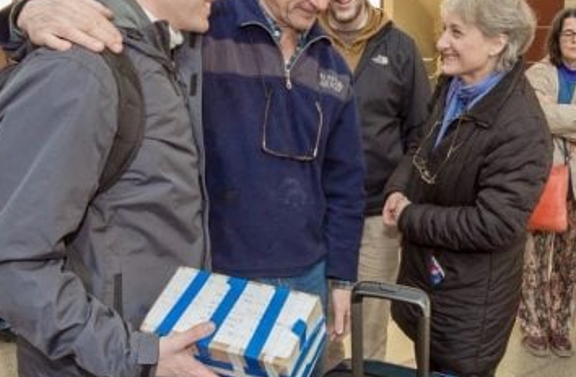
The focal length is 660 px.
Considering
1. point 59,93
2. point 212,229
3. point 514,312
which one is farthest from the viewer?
point 514,312

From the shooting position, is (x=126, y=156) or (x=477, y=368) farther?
(x=477, y=368)

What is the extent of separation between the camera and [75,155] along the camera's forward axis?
924 millimetres

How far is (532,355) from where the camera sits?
9.26 ft

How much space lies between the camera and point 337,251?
1.65 meters

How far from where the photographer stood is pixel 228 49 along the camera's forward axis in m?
1.42

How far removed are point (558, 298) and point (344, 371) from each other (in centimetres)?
182

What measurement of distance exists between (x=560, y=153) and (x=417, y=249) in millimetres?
1328

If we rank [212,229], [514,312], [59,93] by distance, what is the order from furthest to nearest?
[514,312]
[212,229]
[59,93]

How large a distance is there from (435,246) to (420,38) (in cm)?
1238

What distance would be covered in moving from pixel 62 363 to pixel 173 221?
0.28 metres

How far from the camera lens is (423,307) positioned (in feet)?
3.38

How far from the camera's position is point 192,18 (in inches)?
44.1

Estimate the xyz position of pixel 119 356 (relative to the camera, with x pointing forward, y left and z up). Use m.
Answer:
(0.97, 0.24, -0.24)

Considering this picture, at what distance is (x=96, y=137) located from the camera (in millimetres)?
937

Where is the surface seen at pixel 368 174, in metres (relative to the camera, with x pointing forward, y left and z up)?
(2.10, -0.26, 0.04)

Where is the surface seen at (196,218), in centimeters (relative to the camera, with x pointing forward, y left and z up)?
(114, 15, -5)

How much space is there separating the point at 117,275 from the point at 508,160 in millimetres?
1011

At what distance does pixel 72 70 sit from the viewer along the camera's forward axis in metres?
0.94

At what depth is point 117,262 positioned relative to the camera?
3.40 feet

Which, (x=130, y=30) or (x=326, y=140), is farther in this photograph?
(x=326, y=140)

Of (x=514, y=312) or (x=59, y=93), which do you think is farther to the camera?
(x=514, y=312)

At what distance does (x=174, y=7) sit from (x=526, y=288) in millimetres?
2299
